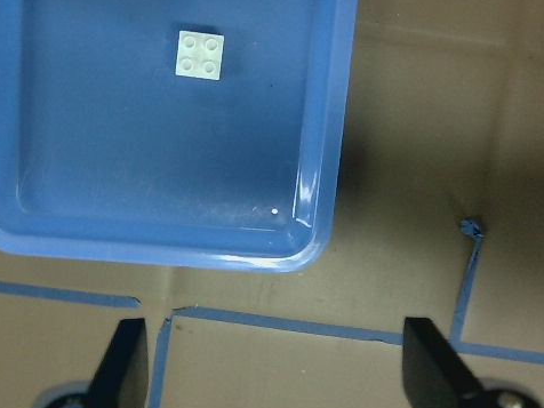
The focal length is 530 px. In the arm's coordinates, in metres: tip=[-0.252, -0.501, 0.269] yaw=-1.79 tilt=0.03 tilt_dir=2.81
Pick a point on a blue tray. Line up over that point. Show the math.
Blue tray: pixel (113, 158)
Spot straight below the gripper: (254, 167)
Offset right in the picture ≈ -0.114 m
Offset up in the picture ≈ 0.009 m
Picture right, in the arm's axes = (cos(yaw), sin(yaw)) = (cos(-1.79), sin(-1.79)) = (-0.217, -0.976)
Picture up, in the arm's axes = (-sin(yaw), cos(yaw)) = (0.976, -0.217)
Move = offset right × picture right + offset up × picture up = -0.114 × (-0.217, -0.976) + 0.009 × (0.976, -0.217) = (0.034, 0.109) m
New position = tip + move = (-0.252, -0.501) + (0.034, 0.109) = (-0.218, -0.392) m
Length of the move = √(0.034² + 0.109²) = 0.114 m
Lined up before moving (within 0.02 m)? 0.114 ≥ 0.02, so no
